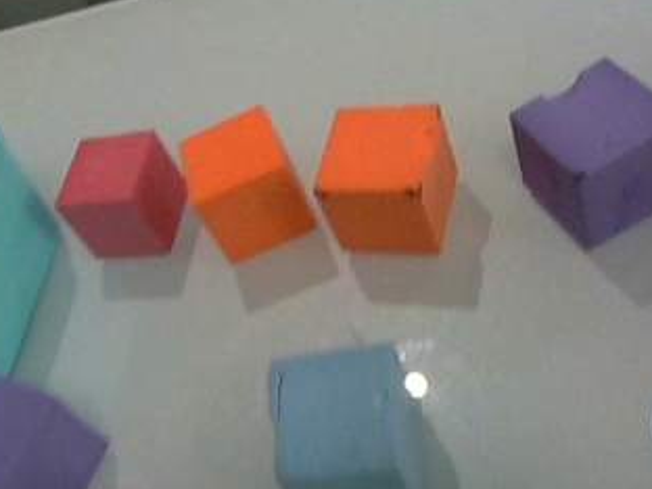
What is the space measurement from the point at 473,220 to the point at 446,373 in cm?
9.8

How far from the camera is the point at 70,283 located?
56.3 cm

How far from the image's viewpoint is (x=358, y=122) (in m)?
0.48

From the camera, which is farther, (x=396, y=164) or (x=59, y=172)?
(x=59, y=172)

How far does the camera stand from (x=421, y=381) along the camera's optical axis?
0.45 meters

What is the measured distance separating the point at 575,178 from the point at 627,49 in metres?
0.16

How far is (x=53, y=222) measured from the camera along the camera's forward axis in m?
0.58

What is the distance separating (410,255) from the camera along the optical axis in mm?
495

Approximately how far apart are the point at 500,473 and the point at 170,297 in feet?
0.75

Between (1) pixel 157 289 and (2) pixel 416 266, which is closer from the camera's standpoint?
(2) pixel 416 266

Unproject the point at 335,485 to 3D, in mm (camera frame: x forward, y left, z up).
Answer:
(366, -3, -104)

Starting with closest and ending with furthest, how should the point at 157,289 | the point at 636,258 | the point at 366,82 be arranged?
the point at 636,258 < the point at 157,289 < the point at 366,82

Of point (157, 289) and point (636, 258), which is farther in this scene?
point (157, 289)

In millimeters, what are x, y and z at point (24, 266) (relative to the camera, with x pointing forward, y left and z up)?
(543, 204, -15)

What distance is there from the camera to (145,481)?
456 millimetres

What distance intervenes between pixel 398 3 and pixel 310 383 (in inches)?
13.89

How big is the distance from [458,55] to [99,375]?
12.65 inches

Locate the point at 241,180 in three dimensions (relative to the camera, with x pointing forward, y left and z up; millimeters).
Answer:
(481, 50, 37)

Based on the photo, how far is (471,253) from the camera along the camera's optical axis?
48.5cm

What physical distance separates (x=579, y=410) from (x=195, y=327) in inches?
8.73

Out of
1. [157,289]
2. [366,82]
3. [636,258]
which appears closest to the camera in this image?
[636,258]

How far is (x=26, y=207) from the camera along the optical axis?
0.55m

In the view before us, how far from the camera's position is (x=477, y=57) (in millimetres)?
575
